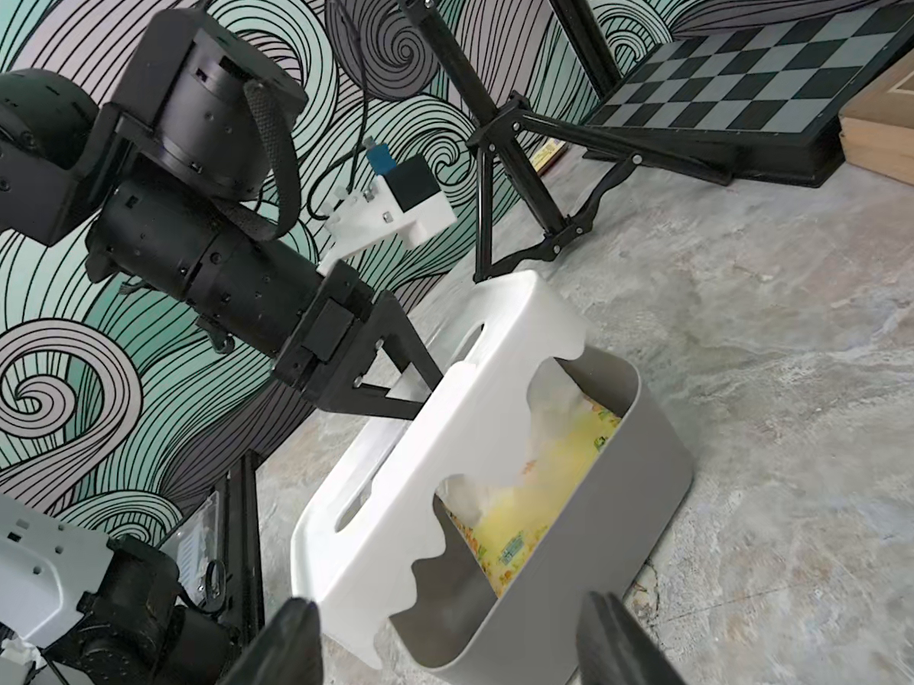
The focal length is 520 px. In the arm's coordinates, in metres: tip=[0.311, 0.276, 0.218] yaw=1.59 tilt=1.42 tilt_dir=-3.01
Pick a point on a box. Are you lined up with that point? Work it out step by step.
Box: at (630, 511)
Spot straight below the gripper: below the picture
Gap right in the picture ≈ -0.007 m
Gap up in the picture ≈ 0.120 m
Picture right, in the arm's axes = (cos(yaw), sin(yaw)) = (cos(1.59), sin(1.59)) = (-0.019, 1.000)
Picture up, in the arm's axes = (-sin(yaw), cos(yaw)) = (-1.000, -0.019)
Move = gap right * picture right + gap up * picture up = -0.007 * (-0.019, 1.000) + 0.120 * (-1.000, -0.019) = (-0.120, -0.009) m
Goal = tip + move = (0.311, 0.276) + (-0.120, -0.009) = (0.191, 0.267) m
Length of the move = sqrt((-0.120)^2 + (-0.009)^2) = 0.120 m
Lined up (within 0.02 m)? 0.120 >= 0.02, so no
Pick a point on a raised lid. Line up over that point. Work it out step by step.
Raised lid: at (408, 501)
Spot straight below the gripper: below the picture
Gap right in the picture ≈ -0.076 m
Gap up in the picture ≈ 0.097 m
Picture right, in the arm's axes = (cos(yaw), sin(yaw)) = (cos(1.59), sin(1.59)) = (-0.019, 1.000)
Picture up, in the arm's axes = (-sin(yaw), cos(yaw)) = (-1.000, -0.019)
Move = gap right * picture right + gap up * picture up = -0.076 * (-0.019, 1.000) + 0.097 * (-1.000, -0.019) = (-0.096, -0.078) m
Goal = tip + move = (0.311, 0.276) + (-0.096, -0.078) = (0.215, 0.198) m
Length of the move = sqrt((-0.096)^2 + (-0.078)^2) = 0.124 m
Lined up before the move (within 0.02 m)? 0.124 >= 0.02, so no
